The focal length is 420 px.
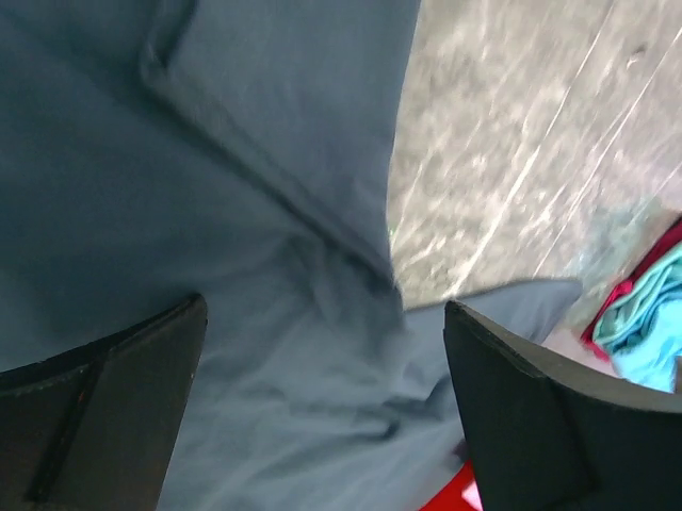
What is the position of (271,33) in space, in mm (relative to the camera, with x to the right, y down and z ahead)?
(-19, -63, 116)

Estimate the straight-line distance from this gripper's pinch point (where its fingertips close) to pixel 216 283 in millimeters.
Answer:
40

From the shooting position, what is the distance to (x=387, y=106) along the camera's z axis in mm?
155

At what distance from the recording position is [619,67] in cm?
24.4

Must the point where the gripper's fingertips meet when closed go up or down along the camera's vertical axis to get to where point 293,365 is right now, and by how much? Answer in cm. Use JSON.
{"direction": "down", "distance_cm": 3.6}

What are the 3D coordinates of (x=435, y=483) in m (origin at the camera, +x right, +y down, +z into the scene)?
(0.120, 0.284, 0.520)

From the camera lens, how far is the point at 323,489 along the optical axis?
12.42 inches

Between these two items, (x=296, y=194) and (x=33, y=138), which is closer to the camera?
(x=33, y=138)

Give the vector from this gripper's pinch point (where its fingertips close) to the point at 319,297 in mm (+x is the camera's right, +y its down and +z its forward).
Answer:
(-3, 0, 42)

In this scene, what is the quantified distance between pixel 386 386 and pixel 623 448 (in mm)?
238

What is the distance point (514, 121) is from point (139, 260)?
0.604ft

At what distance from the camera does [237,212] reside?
141mm

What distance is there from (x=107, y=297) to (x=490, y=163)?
185 mm

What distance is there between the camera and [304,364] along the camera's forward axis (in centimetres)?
21.3

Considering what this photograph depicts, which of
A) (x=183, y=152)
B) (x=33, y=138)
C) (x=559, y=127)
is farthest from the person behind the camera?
(x=559, y=127)

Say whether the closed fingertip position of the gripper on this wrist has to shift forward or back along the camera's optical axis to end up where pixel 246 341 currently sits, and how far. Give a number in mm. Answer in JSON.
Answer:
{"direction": "forward", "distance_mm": 28}

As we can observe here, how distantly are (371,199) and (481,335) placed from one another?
8.5cm

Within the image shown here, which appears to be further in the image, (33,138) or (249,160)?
(249,160)

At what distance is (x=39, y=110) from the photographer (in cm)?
9.4

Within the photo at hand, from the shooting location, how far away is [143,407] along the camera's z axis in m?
0.104

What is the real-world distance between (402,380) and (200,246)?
0.661 ft

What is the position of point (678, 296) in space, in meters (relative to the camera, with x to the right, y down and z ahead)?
(0.442, 0.050, 0.538)

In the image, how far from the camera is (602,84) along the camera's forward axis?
24.3 cm

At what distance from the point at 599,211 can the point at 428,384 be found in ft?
0.686

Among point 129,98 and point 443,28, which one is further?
point 443,28

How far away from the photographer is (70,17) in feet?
0.293

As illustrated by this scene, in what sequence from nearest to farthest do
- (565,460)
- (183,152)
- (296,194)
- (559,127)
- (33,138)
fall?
(565,460) → (33,138) → (183,152) → (296,194) → (559,127)
